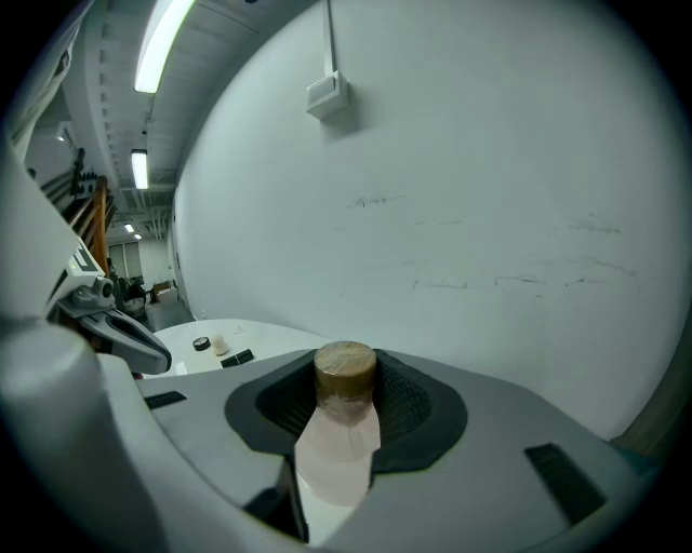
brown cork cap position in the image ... (346, 374)
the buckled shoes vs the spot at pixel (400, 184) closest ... No buckled shoes visible
